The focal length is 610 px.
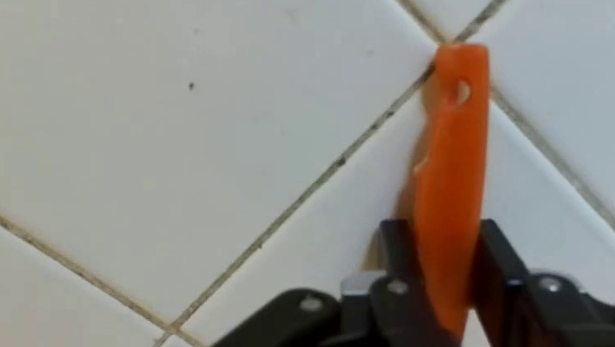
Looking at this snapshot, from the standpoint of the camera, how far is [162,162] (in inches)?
6.23

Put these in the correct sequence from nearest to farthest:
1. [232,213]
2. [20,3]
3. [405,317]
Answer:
[405,317], [20,3], [232,213]

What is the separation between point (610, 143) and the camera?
0.164 m

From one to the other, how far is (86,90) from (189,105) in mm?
25

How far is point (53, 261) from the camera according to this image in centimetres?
16.7

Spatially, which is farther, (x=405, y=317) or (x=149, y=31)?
(x=149, y=31)

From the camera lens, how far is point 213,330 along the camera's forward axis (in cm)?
18.0

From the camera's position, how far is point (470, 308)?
0.164 metres

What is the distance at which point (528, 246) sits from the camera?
0.575ft

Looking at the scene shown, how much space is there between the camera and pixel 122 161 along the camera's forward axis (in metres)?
0.158

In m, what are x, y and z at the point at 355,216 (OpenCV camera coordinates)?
(0.013, 0.012, 0.168)

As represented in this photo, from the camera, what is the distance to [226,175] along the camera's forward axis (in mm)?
161

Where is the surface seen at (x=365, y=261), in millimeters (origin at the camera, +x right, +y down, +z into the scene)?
(17, 25, 174)

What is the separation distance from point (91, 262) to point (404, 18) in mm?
106

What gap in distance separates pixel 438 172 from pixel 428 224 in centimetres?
1.4

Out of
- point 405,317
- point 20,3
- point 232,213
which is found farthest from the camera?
point 232,213

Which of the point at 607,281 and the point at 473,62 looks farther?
the point at 607,281

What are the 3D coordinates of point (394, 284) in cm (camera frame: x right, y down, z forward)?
(1.8, 2.3, 12.6)

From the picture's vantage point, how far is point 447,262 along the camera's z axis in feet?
0.517

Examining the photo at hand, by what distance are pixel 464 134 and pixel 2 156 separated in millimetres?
116

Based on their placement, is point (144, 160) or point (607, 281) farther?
point (607, 281)
